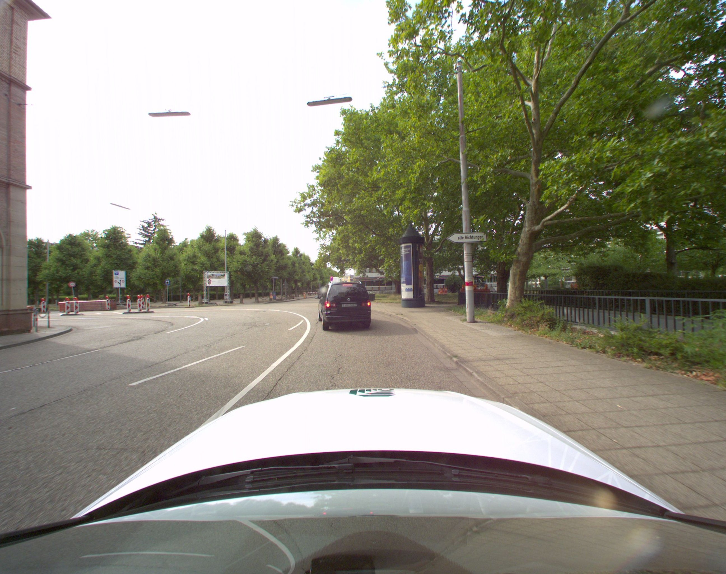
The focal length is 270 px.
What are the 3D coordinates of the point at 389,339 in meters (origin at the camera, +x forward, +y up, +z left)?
(7.85, -1.55, -0.63)

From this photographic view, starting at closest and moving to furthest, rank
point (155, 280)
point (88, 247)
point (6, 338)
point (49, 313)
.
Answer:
point (6, 338), point (49, 313), point (155, 280), point (88, 247)

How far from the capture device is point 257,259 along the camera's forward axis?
1333 inches

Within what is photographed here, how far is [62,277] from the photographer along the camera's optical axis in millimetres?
36857

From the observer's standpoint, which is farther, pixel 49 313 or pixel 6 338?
pixel 49 313

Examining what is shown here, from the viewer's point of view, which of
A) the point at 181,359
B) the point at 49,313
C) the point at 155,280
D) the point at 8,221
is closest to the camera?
the point at 181,359

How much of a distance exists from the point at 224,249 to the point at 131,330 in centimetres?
3430

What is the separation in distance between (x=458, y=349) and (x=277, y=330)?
273 inches

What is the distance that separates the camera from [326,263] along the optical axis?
3816 cm

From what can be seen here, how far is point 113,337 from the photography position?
10045 millimetres

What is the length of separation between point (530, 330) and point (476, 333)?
1430 mm

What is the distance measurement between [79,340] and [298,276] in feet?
142

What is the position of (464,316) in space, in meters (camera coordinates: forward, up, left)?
(11.30, -1.28, -4.01)

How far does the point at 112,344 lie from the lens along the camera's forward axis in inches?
334

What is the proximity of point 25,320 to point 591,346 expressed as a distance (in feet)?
63.0

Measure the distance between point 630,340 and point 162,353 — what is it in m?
9.89

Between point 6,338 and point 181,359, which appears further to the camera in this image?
point 6,338

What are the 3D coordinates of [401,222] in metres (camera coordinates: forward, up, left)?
(11.30, 2.58, -1.39)

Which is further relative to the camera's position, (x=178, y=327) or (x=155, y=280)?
(x=155, y=280)

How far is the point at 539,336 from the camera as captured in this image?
262 inches

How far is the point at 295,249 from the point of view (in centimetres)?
5655

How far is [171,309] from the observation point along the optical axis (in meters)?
28.1

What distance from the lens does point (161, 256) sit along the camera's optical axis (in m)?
37.9
